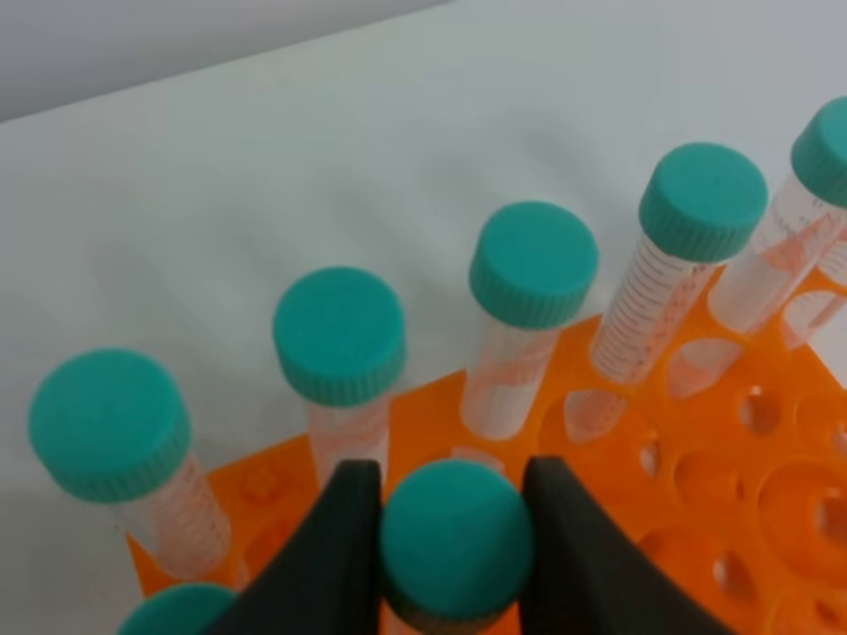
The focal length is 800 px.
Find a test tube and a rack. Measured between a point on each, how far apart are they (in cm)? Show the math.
Test tube: at (457, 543), depth: about 10.2 cm
Rack: at (688, 463), depth: about 18.9 cm
Offset across the image: about 5.7 cm
Depth offset = 18.9 - 10.2 = 8.7 cm
Straight-line distance = sqrt(offset across the image^2 + depth offset^2) = sqrt(5.7^2 + 8.7^2) = 10.4 cm
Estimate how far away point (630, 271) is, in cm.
16.3
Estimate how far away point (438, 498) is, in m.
0.105
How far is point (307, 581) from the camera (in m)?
0.087
